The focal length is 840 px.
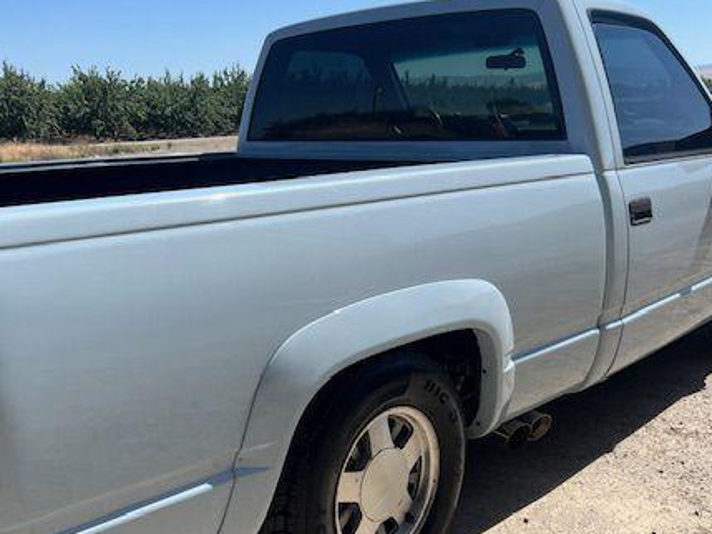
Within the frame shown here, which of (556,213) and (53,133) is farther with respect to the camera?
(53,133)

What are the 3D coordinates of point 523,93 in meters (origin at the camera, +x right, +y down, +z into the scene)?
(0.66, -0.69, 3.43)

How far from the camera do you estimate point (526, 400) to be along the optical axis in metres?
3.05

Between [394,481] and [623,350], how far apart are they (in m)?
1.36

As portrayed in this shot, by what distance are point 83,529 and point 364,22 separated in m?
2.90

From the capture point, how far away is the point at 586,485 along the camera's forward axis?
363 centimetres

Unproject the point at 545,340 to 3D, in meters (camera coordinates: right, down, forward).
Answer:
(0.66, 0.26, 3.00)

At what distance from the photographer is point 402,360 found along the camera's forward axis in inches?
96.2

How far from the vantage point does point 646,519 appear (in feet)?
10.9

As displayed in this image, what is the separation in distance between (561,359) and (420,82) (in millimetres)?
1423

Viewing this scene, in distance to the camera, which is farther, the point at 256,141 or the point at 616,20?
the point at 256,141

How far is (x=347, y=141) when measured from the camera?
13.0ft

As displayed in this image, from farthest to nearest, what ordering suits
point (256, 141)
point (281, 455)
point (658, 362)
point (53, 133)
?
1. point (53, 133)
2. point (658, 362)
3. point (256, 141)
4. point (281, 455)

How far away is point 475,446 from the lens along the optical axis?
412 cm

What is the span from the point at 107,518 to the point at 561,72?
2400mm

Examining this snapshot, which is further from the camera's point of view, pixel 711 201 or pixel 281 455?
pixel 711 201

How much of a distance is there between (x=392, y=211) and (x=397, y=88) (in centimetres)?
169

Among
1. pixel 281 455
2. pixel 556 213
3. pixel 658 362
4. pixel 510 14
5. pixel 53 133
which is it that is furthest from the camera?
pixel 53 133

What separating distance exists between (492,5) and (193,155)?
1.70 m

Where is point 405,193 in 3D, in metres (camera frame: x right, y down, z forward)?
(0.14, -0.21, 2.37)

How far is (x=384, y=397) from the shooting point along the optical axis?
7.86ft

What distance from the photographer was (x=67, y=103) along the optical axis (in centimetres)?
4688

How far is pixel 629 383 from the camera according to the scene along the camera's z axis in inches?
194
